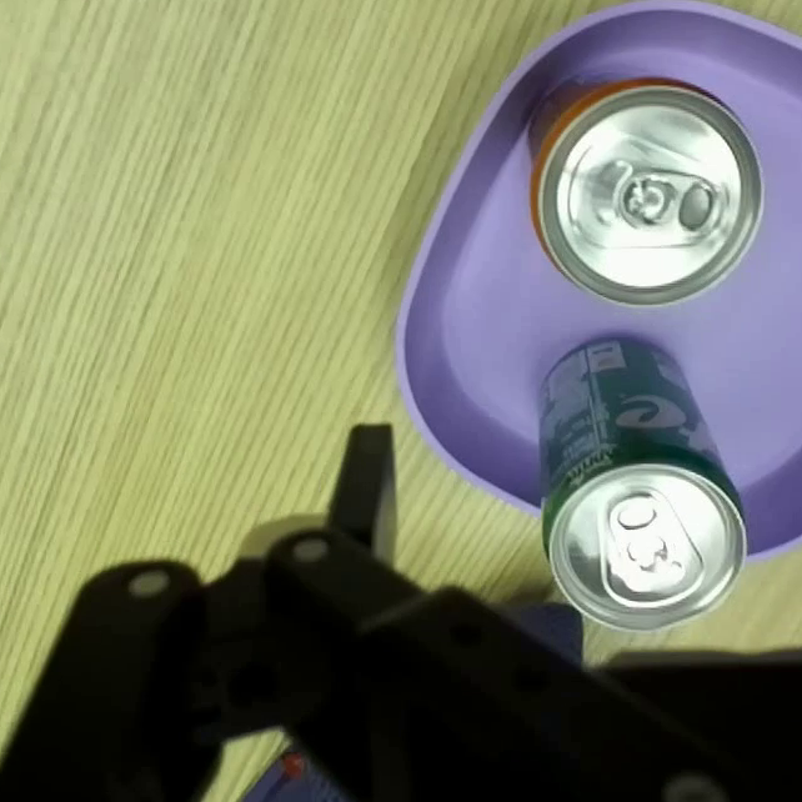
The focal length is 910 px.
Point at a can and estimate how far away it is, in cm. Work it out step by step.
Location: (641, 495)
Edge pixels: (542, 511), (717, 457)
Apparent size = sqrt((717 - 542)**2 + (511 - 457)**2) = 183 px
Real size ~ 5.1 cm
Distance from the camera = focal length * real size / apparent size = 910 * 5.1 / 183 = 25.4 cm
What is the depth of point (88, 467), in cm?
36.9
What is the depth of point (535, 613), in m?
0.360
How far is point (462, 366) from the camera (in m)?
0.348
